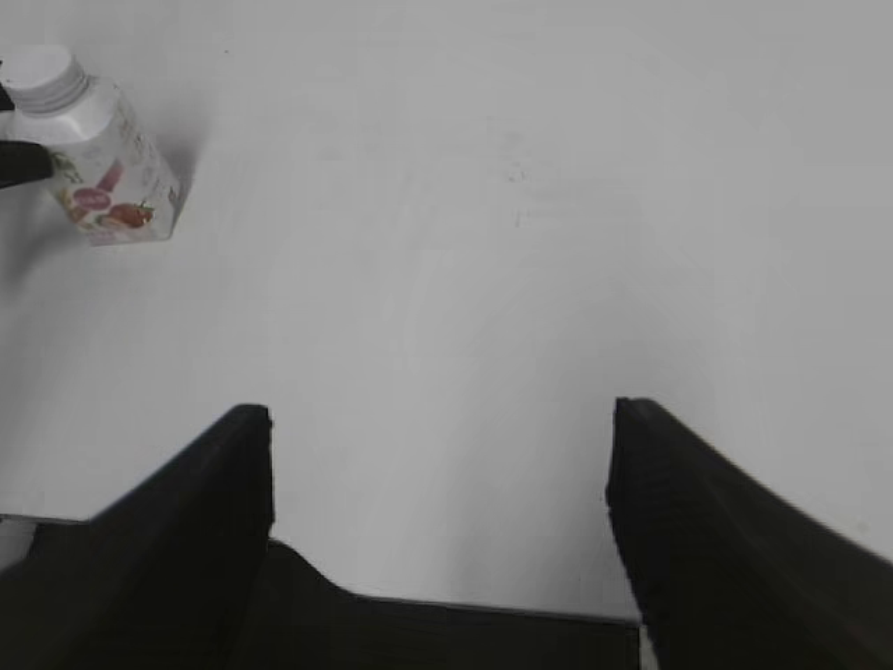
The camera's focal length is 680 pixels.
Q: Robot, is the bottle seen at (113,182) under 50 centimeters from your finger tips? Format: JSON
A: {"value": true}
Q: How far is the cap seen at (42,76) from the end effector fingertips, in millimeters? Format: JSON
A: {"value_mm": 328}
